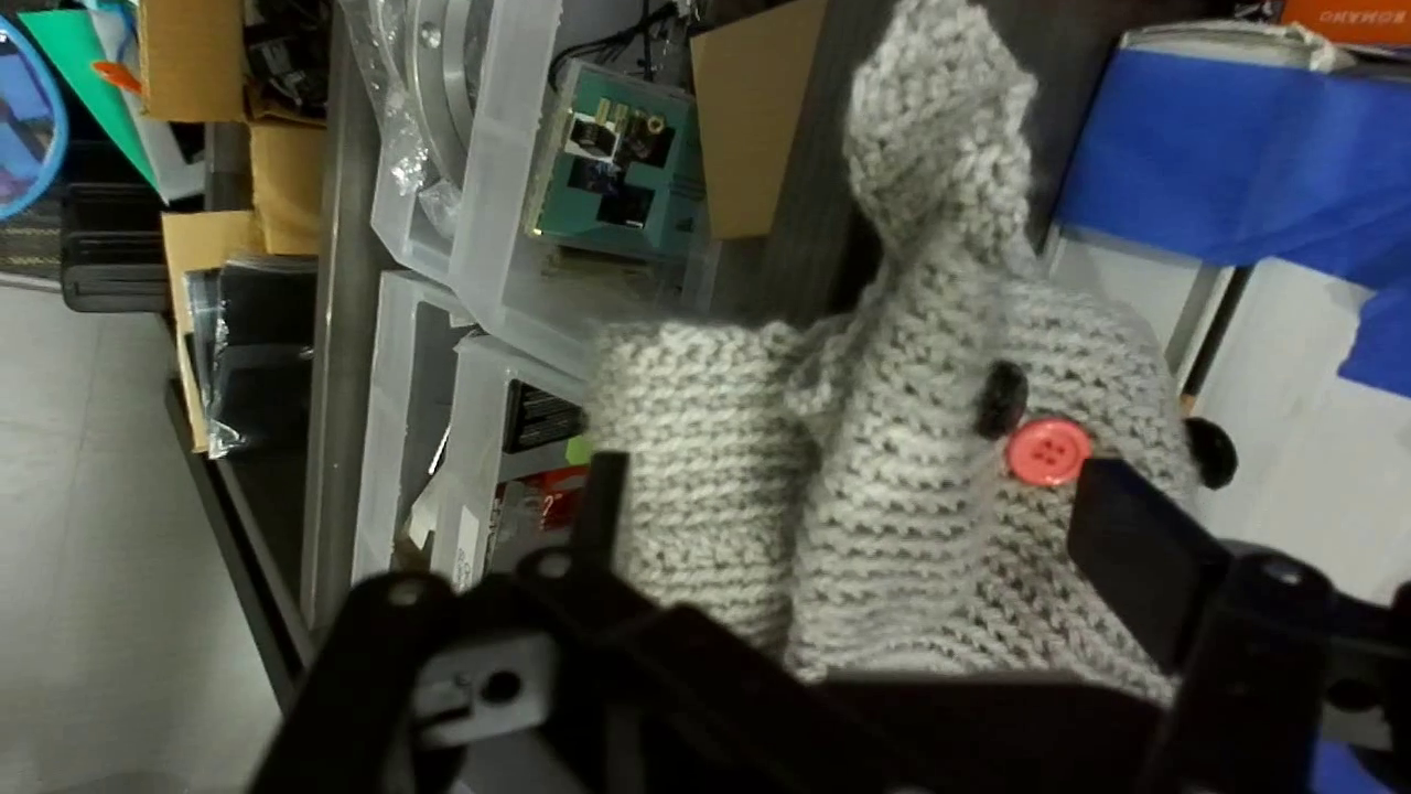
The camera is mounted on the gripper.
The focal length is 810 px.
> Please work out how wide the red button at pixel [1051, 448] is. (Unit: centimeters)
1.9cm.
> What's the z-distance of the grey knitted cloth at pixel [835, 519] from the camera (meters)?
0.174m.
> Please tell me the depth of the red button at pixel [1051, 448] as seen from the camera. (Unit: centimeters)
19.2cm.
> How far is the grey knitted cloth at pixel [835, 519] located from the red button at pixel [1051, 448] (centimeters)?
5.9cm.
